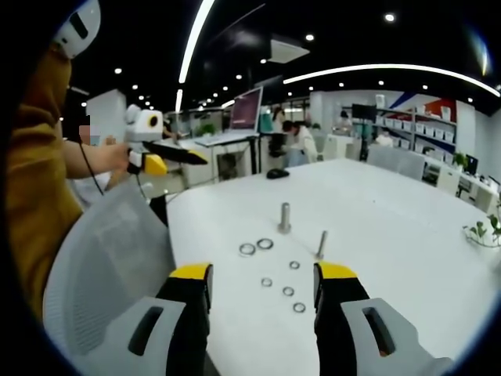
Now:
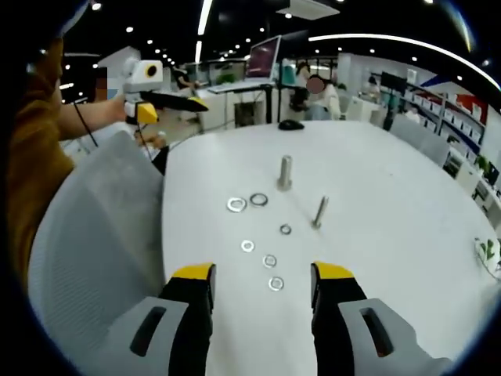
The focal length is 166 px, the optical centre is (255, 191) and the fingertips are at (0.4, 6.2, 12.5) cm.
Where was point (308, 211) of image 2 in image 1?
[310, 246]
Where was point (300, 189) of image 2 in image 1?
[300, 229]
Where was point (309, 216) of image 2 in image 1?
[312, 250]
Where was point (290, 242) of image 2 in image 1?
[300, 274]
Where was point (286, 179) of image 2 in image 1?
[286, 223]
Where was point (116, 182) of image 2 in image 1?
[123, 232]
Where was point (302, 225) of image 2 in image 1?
[308, 259]
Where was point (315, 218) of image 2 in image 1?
[318, 251]
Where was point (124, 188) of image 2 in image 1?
[132, 238]
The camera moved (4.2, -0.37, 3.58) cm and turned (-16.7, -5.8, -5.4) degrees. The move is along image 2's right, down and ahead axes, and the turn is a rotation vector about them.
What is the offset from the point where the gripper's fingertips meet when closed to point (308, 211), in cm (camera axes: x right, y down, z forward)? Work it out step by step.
Same point in image 1: (310, 246)
Lens distortion: too large to triangulate
Depth ≈ 27.7 cm
Right of the camera ≈ 9.0 cm
Down from the camera ≈ 3.4 cm
Offset = (right, down, depth) - fingertips = (9.0, 3.4, 27.7) - (0.4, 6.2, 12.5) = (8.6, -2.8, 15.2) cm
Between the fingers? no
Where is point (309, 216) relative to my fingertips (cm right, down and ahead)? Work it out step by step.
Same point in image 1: (312, 250)
Lens distortion: too large to triangulate
Depth ≈ 26.8 cm
Right of the camera ≈ 9.0 cm
Down from the camera ≈ 4.2 cm
Offset = (right, down, depth) - fingertips = (9.0, 4.2, 26.8) - (0.4, 6.2, 12.5) = (8.6, -2.0, 14.3) cm
Between the fingers? no
